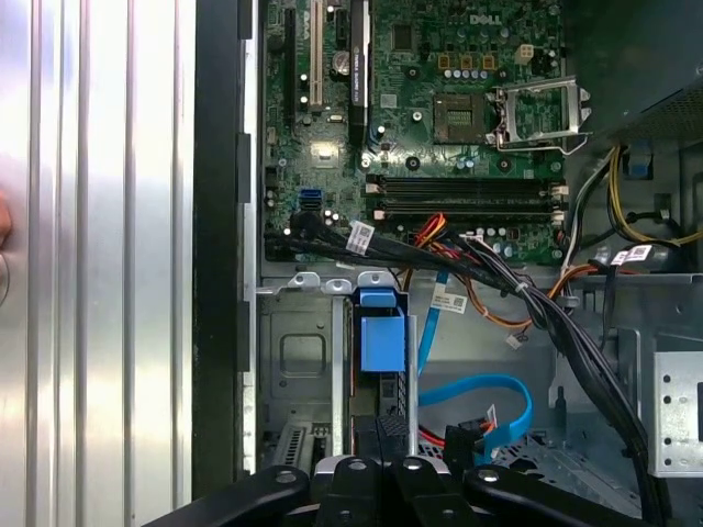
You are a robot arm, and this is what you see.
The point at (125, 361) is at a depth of 0.36m.
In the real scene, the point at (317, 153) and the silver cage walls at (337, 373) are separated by 0.20m, point to point.
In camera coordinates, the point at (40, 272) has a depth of 0.36m.
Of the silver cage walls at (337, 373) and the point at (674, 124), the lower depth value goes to the silver cage walls at (337, 373).
